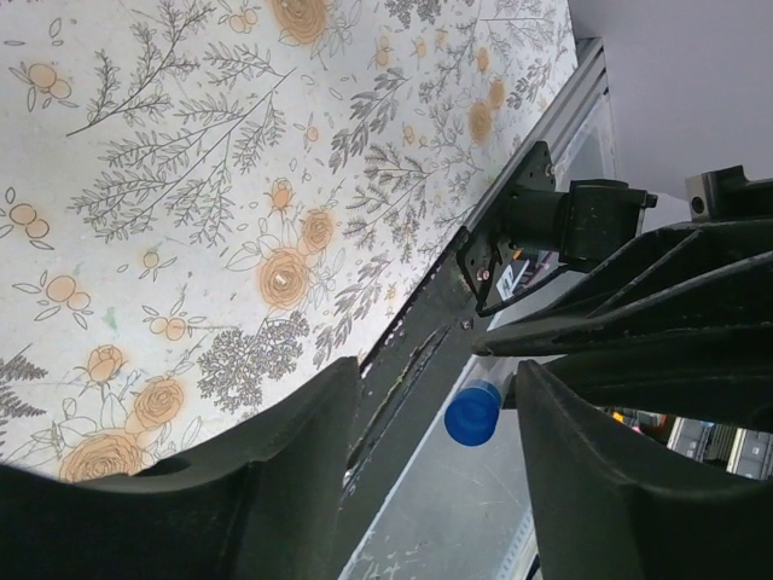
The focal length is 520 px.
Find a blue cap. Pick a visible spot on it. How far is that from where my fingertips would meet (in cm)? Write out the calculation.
Where the fingertips would meet: at (437, 361), depth ≈ 14.9 cm
Blue cap: at (472, 413), depth ≈ 12.8 cm
Ahead = object depth − fingertip depth = 12.8 − 14.9 = -2.1 cm
Right of the fingertips ≈ 0.9 cm
Down from the fingertips ≈ 1.0 cm
Straight-line distance = √(ahead² + right² + down²) = √((-2.1)² + 0.9² + 1.0²) = 2.5 cm
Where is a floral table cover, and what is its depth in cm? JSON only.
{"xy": [255, 148], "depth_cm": 31.4}
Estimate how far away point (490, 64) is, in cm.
50.0
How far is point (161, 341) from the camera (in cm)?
28.7
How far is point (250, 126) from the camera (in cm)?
30.8
